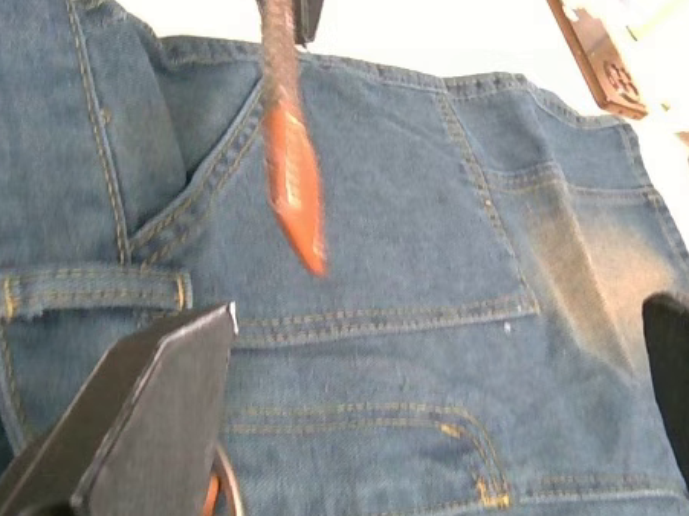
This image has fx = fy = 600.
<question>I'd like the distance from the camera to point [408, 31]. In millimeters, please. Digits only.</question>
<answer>351</answer>
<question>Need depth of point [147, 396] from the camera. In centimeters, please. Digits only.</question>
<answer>7.0</answer>
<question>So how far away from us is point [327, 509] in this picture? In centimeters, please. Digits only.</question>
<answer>16.0</answer>
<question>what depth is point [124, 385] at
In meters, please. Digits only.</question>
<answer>0.069</answer>
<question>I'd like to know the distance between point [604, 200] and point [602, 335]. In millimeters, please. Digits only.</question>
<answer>120</answer>
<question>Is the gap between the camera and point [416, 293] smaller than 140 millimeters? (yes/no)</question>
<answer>no</answer>
